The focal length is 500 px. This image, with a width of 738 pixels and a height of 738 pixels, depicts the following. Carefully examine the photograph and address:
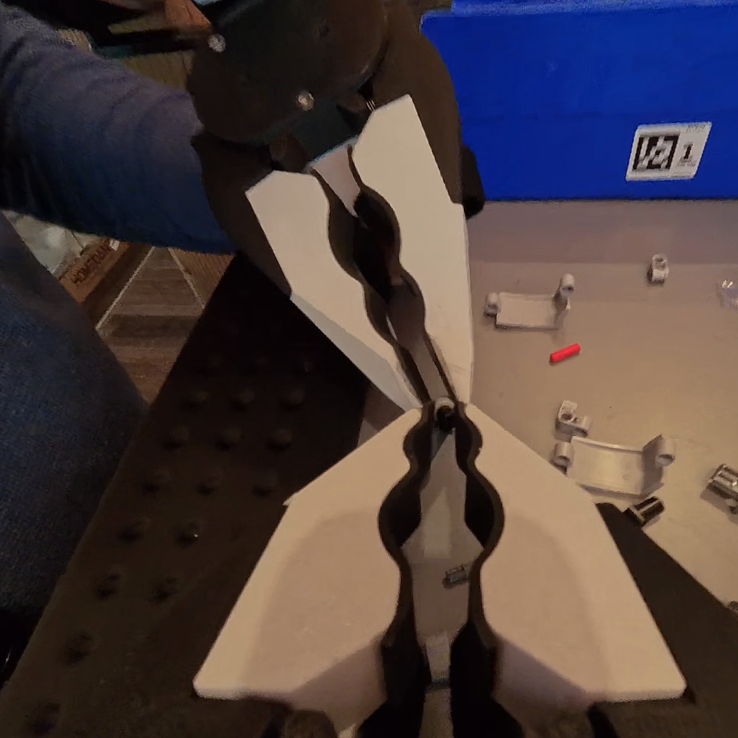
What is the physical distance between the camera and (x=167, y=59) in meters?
0.575

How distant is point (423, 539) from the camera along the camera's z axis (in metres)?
0.194

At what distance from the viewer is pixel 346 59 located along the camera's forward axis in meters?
0.187

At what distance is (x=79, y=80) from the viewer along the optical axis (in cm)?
34.3

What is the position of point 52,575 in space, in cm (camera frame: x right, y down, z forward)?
(-12.0, 8.4, 20.4)

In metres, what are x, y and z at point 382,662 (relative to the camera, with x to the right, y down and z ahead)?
(0.002, 0.041, 0.063)

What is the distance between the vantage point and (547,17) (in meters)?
0.268

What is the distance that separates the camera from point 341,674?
0.061 metres

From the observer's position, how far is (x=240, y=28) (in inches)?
8.03

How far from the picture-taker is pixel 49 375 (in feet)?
0.759

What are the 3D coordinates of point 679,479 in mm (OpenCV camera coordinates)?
(132, 48, 188)

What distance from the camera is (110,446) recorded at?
0.246 metres
